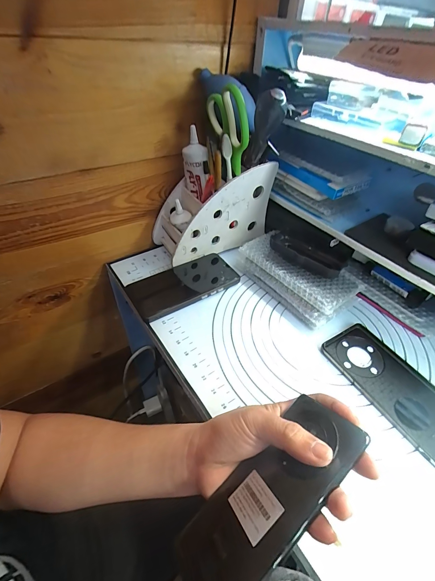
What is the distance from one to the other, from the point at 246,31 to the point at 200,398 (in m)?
0.46

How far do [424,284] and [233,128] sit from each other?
29.9 centimetres

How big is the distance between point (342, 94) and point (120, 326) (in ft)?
1.73

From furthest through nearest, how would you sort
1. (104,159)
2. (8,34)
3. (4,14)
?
(104,159), (8,34), (4,14)

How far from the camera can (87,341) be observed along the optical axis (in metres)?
0.55

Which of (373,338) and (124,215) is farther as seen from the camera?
(124,215)

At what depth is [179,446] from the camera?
255mm

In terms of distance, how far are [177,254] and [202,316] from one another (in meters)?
0.11

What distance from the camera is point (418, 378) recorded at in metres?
0.34

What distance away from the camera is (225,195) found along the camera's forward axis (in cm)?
40.9

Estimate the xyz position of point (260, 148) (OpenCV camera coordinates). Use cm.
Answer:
(5.9, -19.2, 38.2)

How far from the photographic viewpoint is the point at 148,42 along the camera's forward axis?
0.32 metres

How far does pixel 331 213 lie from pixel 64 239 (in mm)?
389

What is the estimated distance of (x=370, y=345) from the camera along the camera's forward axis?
0.37 m

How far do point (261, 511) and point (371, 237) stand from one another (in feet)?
1.16

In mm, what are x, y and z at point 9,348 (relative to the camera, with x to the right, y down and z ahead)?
(-337, 95, 459)

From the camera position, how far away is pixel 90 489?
0.27 meters

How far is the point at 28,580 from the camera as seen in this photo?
26.7 cm

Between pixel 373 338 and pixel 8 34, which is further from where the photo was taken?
pixel 373 338

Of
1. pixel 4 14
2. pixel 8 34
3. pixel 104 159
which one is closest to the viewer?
pixel 4 14

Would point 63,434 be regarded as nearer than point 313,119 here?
Yes

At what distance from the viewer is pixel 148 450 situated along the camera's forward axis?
0.26 metres

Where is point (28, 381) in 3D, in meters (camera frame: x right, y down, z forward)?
(-0.345, 0.167, 0.516)
